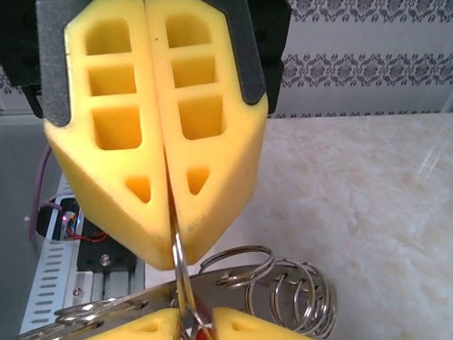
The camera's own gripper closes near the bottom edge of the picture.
I can touch the thin silver strip at (177, 267) with my fingertips by moving 0 centimeters left, 2 centimeters up and 1 centimeter back.
